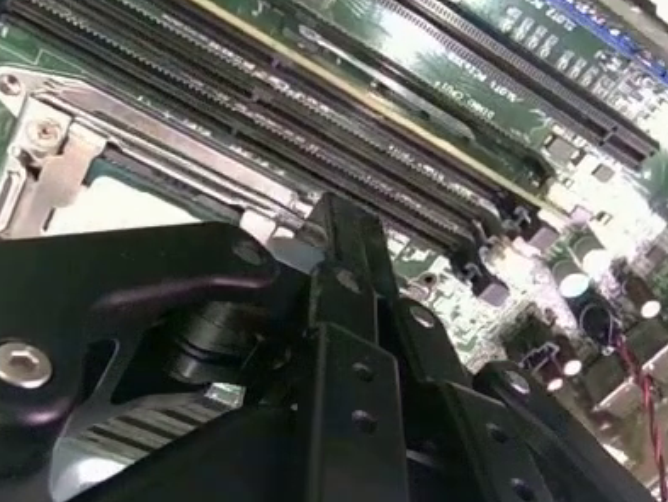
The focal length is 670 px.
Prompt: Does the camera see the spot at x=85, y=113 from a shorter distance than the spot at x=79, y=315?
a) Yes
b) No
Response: b

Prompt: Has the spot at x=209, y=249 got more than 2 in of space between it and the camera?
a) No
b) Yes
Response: b

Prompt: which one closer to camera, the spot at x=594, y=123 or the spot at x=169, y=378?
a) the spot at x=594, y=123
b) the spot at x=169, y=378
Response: b

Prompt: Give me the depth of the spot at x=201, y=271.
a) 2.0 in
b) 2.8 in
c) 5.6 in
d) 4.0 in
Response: d

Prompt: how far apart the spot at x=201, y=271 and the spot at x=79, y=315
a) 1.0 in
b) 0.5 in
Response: a

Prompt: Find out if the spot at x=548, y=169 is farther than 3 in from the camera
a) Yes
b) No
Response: a

